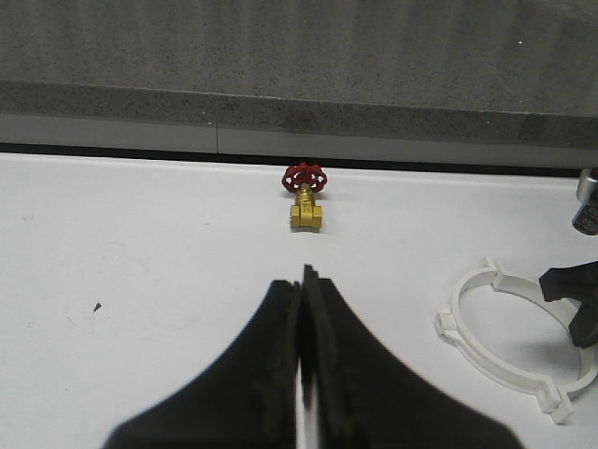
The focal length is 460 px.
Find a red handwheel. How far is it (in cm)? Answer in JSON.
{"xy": [300, 173], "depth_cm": 52.3}
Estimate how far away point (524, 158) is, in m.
0.609
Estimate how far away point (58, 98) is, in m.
0.523
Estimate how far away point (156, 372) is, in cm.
36.1
